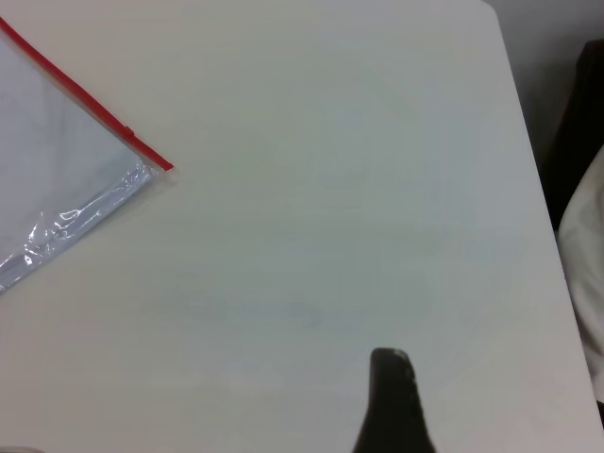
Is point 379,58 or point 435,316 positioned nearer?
point 435,316

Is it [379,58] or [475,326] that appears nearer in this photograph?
[475,326]

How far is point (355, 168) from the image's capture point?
1.892 feet

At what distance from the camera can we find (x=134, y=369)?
0.460 m

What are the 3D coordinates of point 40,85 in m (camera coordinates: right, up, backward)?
(-0.268, 0.152, -0.605)

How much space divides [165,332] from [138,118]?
236 millimetres

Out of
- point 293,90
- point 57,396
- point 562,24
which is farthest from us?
point 562,24

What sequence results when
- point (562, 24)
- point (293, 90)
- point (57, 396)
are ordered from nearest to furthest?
point (57, 396) → point (293, 90) → point (562, 24)

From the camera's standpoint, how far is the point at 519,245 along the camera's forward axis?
54.3 centimetres

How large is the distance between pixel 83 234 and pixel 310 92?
0.914 ft

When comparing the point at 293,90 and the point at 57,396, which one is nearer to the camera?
the point at 57,396

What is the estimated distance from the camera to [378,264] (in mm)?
523

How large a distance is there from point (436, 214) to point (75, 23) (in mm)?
456

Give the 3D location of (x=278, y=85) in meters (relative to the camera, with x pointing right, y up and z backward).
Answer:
(-0.020, 0.159, -0.628)

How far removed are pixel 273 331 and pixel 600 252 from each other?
0.340 metres

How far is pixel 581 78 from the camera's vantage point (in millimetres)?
788

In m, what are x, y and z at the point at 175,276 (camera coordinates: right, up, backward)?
(-0.107, -0.040, -0.503)

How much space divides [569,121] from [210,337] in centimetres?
60.8

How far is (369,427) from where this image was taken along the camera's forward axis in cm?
9.5

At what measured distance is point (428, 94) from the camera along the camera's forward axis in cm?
63.5

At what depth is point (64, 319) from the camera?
1.568ft

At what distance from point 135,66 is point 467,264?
15.95 inches

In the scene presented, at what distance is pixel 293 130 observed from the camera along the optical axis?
1.958ft
